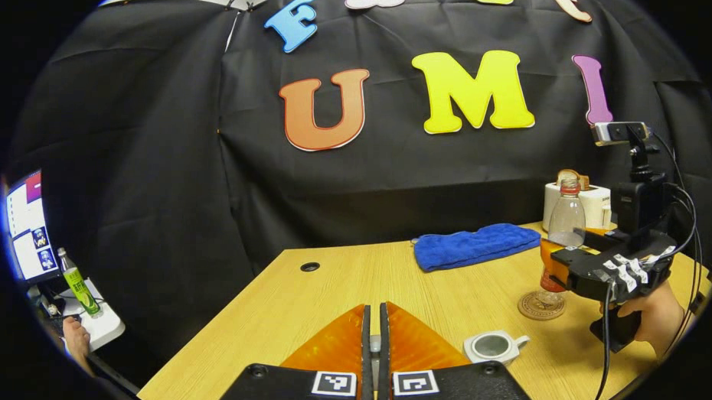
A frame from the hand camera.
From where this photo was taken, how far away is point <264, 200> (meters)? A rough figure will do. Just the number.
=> 0.78
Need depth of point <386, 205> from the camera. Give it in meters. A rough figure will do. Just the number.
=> 0.68
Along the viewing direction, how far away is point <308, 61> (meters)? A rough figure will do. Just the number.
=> 0.70
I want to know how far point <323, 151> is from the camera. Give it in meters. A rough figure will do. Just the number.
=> 0.70
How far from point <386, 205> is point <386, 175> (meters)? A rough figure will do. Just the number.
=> 0.09
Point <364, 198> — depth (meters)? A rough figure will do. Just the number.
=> 0.69
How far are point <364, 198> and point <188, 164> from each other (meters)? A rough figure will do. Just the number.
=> 0.58
